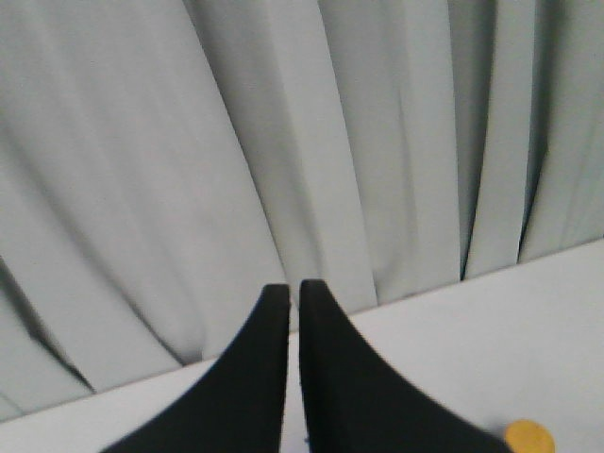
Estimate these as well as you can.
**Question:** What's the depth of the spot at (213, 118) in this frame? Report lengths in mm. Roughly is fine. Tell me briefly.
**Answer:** Its depth is about 410 mm.

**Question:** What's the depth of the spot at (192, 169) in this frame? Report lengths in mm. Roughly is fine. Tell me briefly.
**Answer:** Its depth is about 433 mm.

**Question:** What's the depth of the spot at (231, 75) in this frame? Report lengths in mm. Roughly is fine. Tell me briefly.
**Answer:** Its depth is about 408 mm.

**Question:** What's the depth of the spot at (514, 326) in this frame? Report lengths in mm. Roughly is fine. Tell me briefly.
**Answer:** Its depth is about 552 mm.

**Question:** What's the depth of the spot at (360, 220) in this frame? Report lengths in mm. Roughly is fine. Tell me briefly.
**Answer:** Its depth is about 514 mm.

